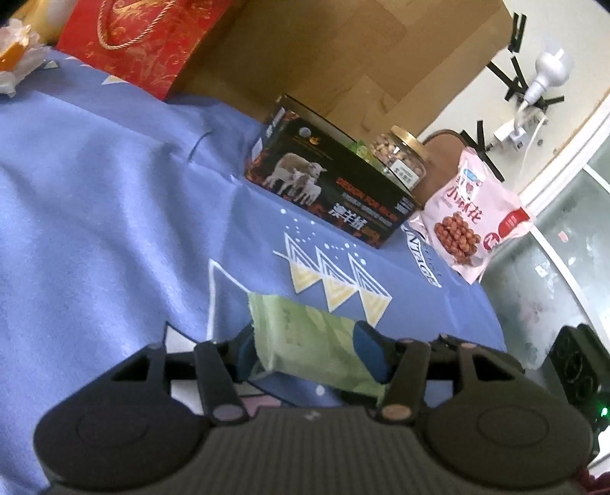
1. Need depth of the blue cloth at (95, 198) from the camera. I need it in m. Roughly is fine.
Its depth is about 0.14 meters.
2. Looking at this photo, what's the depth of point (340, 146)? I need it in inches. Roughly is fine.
Point (340, 146) sits about 10 inches away.
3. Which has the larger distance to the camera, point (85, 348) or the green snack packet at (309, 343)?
The farther one is the green snack packet at (309, 343).
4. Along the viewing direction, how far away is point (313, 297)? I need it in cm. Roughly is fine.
Roughly 22 centimeters from the viewpoint.
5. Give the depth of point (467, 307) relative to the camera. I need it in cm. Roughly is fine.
45 centimeters.
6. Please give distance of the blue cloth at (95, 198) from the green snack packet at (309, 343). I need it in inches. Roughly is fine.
It's about 6 inches.
